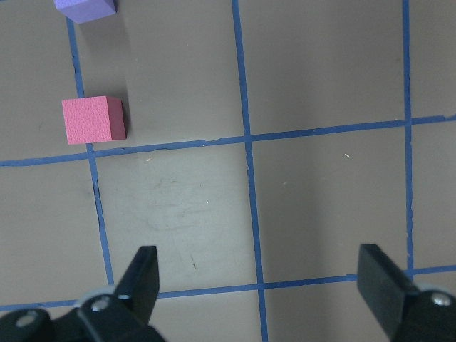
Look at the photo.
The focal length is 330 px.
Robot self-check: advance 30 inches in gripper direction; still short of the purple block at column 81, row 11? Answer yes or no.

no

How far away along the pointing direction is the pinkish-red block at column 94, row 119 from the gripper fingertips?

11.5 inches

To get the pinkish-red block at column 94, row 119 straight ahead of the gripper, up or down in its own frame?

up

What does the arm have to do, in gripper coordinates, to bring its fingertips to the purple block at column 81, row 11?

left 8.7 inches, up 7.3 inches, forward 12.7 inches

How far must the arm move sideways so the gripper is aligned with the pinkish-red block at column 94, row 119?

left 8.0 inches

